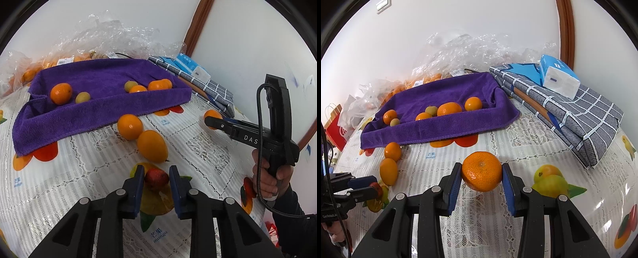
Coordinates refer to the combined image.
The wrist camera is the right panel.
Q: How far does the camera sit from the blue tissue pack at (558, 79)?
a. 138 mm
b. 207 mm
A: b. 207 mm
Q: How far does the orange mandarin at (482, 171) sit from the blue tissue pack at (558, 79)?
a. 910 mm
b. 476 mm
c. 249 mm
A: c. 249 mm
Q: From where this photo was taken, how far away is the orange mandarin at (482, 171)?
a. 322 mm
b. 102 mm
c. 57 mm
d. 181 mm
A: b. 102 mm
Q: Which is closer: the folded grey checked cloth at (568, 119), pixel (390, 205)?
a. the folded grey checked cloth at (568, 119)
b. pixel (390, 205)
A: b. pixel (390, 205)
